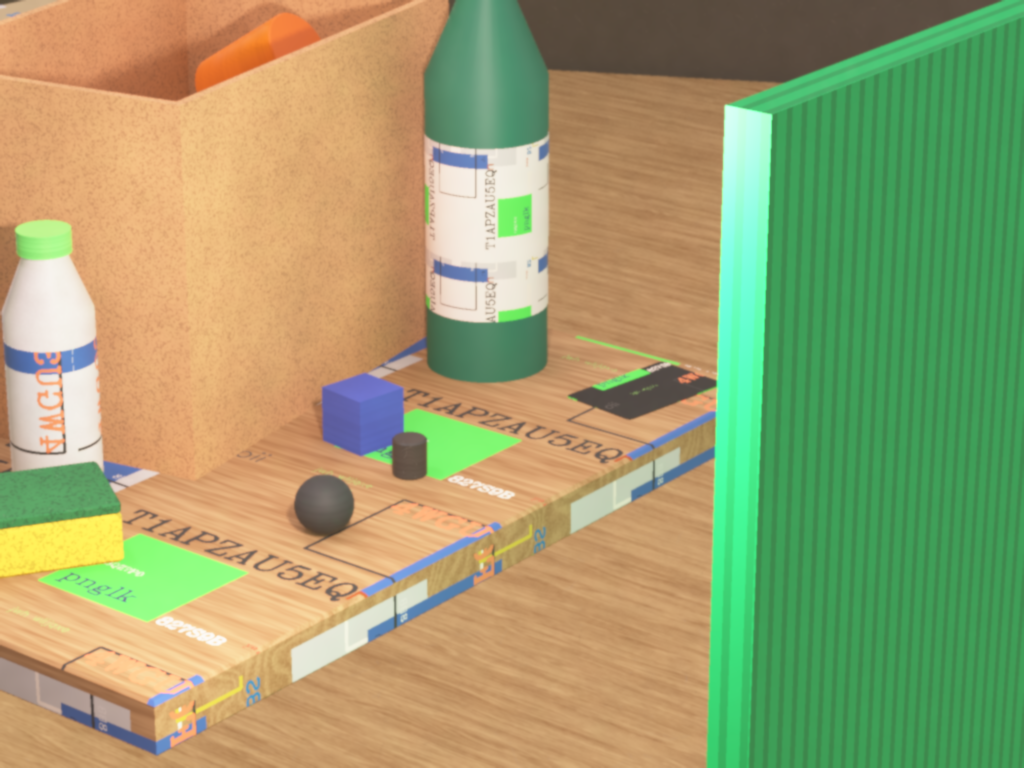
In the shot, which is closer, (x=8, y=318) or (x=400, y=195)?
(x=8, y=318)

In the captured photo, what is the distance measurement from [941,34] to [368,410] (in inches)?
23.10

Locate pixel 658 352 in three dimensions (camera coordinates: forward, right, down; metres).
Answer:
(3.818, 0.196, -0.042)

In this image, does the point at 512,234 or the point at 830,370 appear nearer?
the point at 830,370

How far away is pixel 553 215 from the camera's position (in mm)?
4373

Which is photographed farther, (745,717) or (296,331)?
(296,331)

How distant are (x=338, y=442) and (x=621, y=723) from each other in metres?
1.229

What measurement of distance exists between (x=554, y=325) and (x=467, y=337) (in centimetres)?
216.1

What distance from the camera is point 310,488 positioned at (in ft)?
5.049

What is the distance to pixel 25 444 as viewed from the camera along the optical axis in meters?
1.578

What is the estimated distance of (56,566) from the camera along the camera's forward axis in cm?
150.7

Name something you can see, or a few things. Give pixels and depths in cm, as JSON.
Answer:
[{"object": "block", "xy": [362, 413], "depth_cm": 164.8}, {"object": "cylinder", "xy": [409, 456], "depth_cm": 161.7}]

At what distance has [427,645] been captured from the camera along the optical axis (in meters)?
3.002

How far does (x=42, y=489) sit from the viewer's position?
1.524 metres

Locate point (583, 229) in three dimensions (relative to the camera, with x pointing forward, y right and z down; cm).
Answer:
(430.9, 10.8, -23.3)

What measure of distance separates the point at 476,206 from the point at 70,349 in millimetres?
289

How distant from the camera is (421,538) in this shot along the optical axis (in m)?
1.549

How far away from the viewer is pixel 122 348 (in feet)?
5.304
